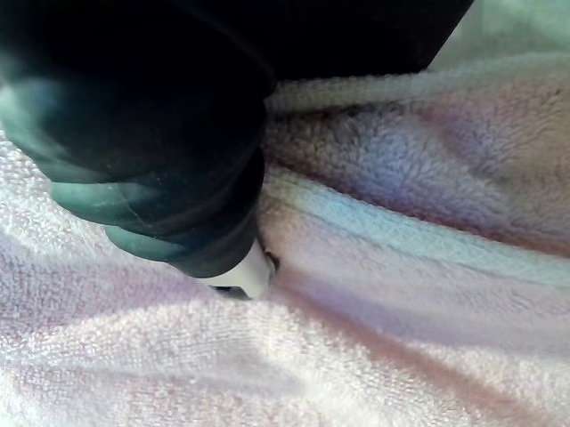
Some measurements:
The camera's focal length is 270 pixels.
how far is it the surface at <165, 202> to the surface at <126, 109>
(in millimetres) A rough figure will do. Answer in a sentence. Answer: The surface at <165, 202> and the surface at <126, 109> are 21 mm apart.
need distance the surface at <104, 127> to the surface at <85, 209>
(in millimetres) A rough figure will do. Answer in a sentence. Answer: Measured point to point, the surface at <104, 127> and the surface at <85, 209> are 24 mm apart.
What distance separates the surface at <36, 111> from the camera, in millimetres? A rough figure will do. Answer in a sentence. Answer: The depth of the surface at <36, 111> is 42 mm.
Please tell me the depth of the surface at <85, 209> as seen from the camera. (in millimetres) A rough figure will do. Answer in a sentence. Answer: The camera is separated from the surface at <85, 209> by 61 mm.
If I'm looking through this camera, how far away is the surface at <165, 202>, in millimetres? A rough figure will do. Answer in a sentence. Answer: The distance from the camera to the surface at <165, 202> comes out to 62 mm.
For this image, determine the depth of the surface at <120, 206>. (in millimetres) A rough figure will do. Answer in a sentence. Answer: Looking through the camera, the surface at <120, 206> is about 60 mm away.
